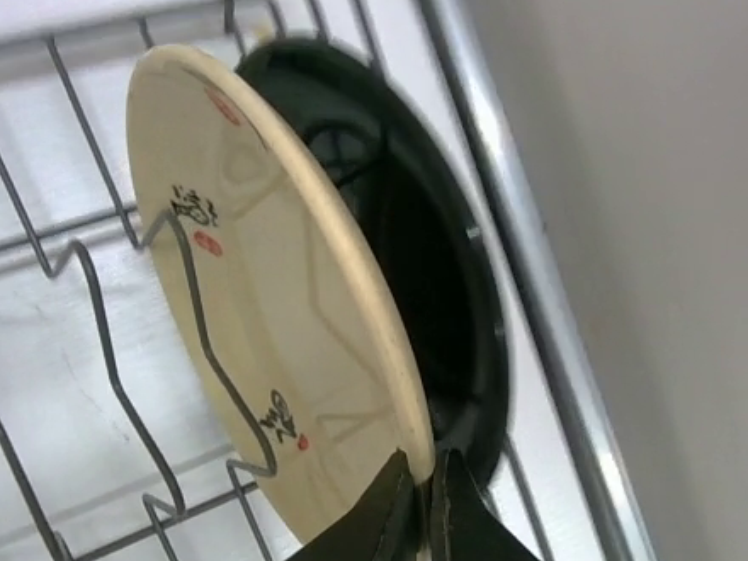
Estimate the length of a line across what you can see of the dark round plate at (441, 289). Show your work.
Real size ≈ 10.7 cm
Opposite edges: (301, 40), (508, 423)
Size in the image = √((508 − 301)² + (423 − 40)²) = 435 px
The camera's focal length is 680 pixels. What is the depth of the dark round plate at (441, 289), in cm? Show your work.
Depth = focal length × real size / size in the image = 680 × 10.7 / 435 = 16.7 cm
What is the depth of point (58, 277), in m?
0.248
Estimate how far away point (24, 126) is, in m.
0.240
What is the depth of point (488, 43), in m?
0.308
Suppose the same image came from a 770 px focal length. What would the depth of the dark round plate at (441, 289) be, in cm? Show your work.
Depth = focal length × real size / size in the image = 770 × 10.7 / 435 = 18.9 cm
